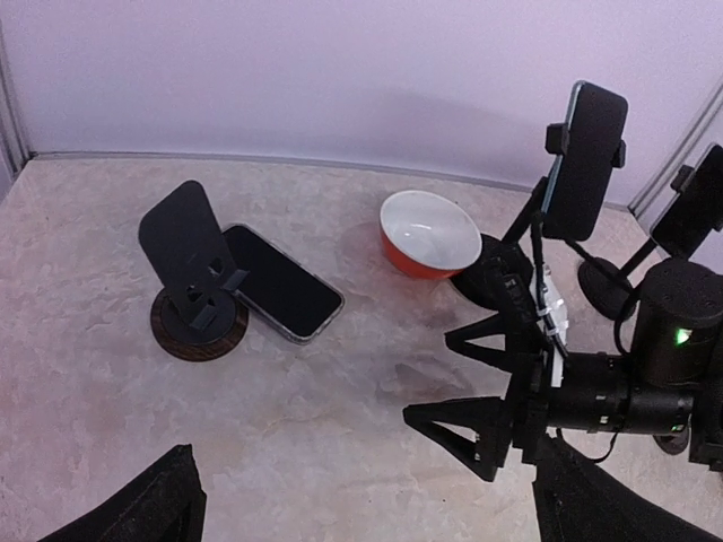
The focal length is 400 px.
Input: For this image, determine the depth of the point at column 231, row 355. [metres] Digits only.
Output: 0.336
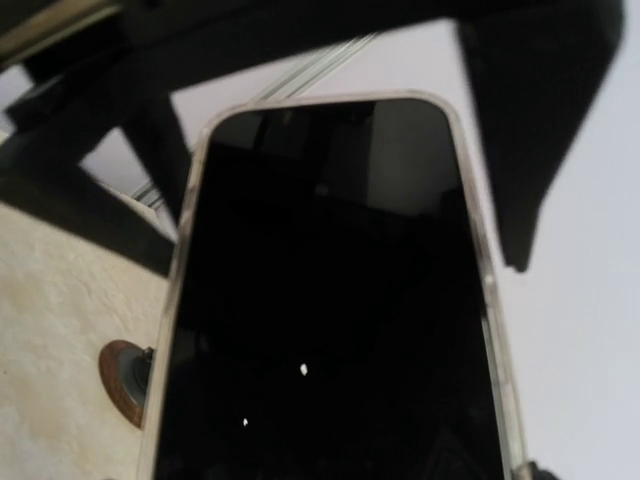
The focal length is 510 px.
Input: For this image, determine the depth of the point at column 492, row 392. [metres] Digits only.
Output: 0.094
